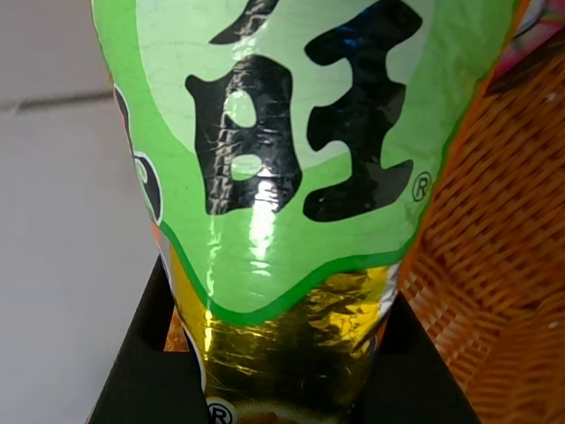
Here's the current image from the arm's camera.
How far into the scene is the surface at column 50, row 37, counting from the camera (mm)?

The distance from the camera to the surface at column 50, row 37 is 194 mm.

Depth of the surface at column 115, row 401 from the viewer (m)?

The estimated depth of the surface at column 115, row 401 from the camera is 0.076 m.

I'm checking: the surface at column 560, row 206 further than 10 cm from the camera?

yes

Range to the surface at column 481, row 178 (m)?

Along the camera's viewing axis, the surface at column 481, row 178 is 0.260 m out.

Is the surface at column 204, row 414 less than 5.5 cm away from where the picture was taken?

no

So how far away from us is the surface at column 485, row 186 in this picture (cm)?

Measured from the camera, the surface at column 485, row 186 is 25.9 cm away.

